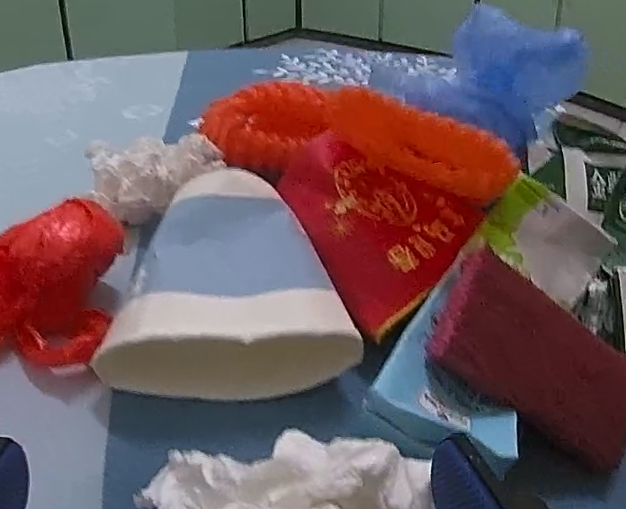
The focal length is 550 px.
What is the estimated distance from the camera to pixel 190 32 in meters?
2.079

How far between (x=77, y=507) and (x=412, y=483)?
100 millimetres

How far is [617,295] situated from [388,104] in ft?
0.393

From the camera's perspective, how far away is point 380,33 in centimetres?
245.8

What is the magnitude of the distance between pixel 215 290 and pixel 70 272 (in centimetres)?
5.8

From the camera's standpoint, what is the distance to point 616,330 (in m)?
0.199

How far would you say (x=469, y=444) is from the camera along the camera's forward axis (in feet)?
0.341

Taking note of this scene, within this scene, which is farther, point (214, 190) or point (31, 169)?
point (31, 169)

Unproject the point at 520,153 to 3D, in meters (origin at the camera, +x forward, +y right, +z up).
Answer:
(0.259, 0.104, 0.051)

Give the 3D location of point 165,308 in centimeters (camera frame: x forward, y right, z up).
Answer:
(16.5, -4.5, -1.7)

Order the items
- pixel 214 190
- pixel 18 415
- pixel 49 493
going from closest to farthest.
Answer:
pixel 49 493
pixel 18 415
pixel 214 190

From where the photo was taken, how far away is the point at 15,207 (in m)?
0.283

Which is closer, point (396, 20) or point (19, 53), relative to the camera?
point (19, 53)

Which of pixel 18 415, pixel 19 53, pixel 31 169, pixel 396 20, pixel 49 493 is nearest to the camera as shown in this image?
pixel 49 493

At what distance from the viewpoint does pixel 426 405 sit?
6.00 inches

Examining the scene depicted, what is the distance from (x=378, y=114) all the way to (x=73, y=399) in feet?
0.470

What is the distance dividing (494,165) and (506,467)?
0.092m

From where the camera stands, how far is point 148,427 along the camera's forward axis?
0.556ft

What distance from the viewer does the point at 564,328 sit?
16.8 cm

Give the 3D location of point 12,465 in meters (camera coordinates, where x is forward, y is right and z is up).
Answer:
(0.090, -0.057, -0.041)

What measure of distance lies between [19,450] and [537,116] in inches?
10.87

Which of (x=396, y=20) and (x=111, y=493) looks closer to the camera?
(x=111, y=493)

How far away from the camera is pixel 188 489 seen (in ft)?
0.413
